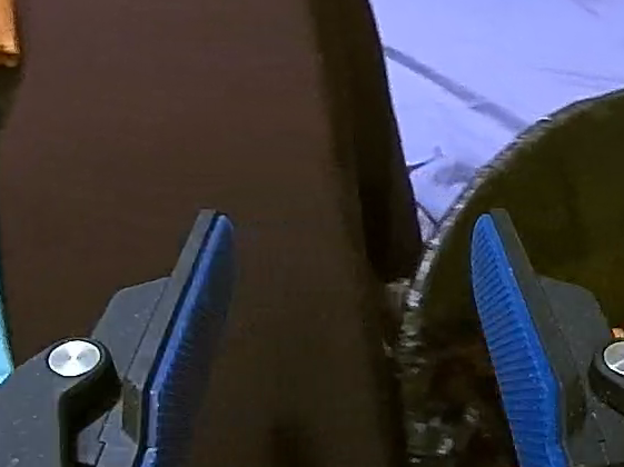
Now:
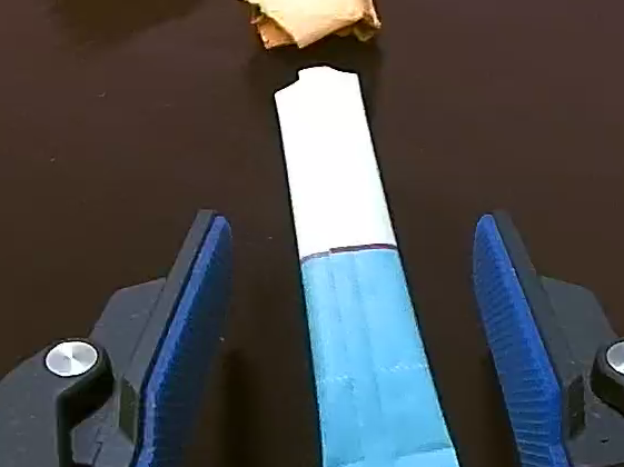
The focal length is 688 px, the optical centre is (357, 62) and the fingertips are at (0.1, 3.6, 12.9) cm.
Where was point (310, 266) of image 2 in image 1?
out of view
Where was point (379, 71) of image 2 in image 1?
[17, 87]
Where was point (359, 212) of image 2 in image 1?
out of view
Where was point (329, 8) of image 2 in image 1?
out of view
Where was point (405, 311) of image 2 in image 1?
out of view
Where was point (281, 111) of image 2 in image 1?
out of view
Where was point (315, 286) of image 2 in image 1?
out of view
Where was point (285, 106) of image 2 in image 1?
out of view
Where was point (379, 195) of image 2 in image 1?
out of view
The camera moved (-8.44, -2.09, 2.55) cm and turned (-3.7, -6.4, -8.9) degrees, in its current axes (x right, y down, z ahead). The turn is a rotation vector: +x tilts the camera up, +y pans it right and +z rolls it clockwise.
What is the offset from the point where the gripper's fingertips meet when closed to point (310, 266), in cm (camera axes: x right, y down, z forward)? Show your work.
Same point in image 1: out of view, so can't triangulate
Depth by eye ~ 13.2 cm
Right of the camera = (x - centre x) * depth / focal length = (310 - 357) * 13.2 / 688 = -0.9 cm
Down from the camera = (y - centre y) * depth / focal length = (266 - 62) * 13.2 / 688 = 3.9 cm
From the fingertips = (right, down, depth) - fingertips = (-0.9, 3.9, 13.2) - (0.1, 3.6, 12.9) = (-1.0, 0.3, 0.3) cm
Is that point where the fingertips would close? yes
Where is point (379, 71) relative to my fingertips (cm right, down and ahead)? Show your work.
Same point in image 1: (17, 87)
Lens distortion: too large to triangulate
Depth by eye ~ 17.5 cm
Right of the camera = (x - centre x) * depth / focal length = (379 - 357) * 17.5 / 688 = 0.6 cm
Down from the camera = (y - centre y) * depth / focal length = (71 - 62) * 17.5 / 688 = 0.2 cm
From the fingertips = (right, down, depth) - fingertips = (0.6, 0.2, 17.5) - (0.1, 3.6, 12.9) = (0.5, -3.4, 4.6) cm
Is that point where the fingertips would close? no
